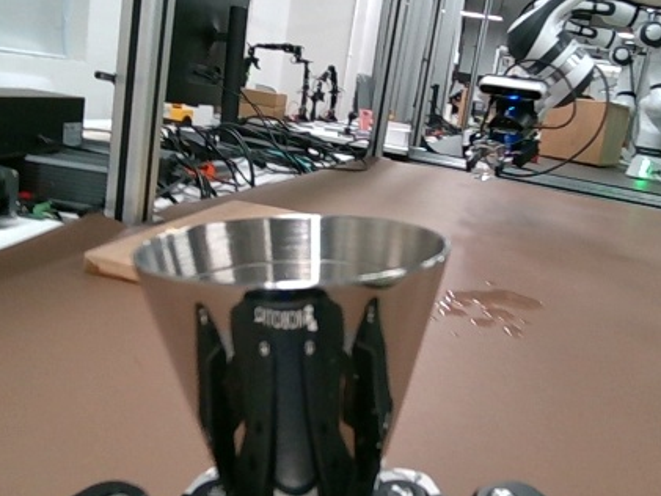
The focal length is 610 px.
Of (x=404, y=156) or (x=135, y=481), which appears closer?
(x=135, y=481)

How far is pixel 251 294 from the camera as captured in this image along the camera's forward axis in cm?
8.2

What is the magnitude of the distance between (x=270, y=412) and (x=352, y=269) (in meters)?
0.05

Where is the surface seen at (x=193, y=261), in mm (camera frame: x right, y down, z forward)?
(-27, 3, 124)

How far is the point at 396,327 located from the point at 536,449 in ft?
1.01

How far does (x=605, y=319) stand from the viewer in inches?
24.16

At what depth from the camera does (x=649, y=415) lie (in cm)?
41.9

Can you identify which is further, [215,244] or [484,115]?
[484,115]

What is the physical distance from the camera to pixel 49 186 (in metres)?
0.72

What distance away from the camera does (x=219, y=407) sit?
9.1 cm

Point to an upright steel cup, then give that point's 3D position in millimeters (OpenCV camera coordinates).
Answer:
[292, 305], at (-5, 8, 83)

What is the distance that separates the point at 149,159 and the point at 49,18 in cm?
272.2

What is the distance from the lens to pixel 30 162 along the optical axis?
71.4cm

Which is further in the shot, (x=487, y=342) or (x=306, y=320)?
(x=487, y=342)

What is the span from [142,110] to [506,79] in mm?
635

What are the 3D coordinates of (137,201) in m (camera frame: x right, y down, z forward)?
(-0.207, -0.050, 0.661)

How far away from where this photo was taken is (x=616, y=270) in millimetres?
836

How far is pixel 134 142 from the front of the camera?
0.64m
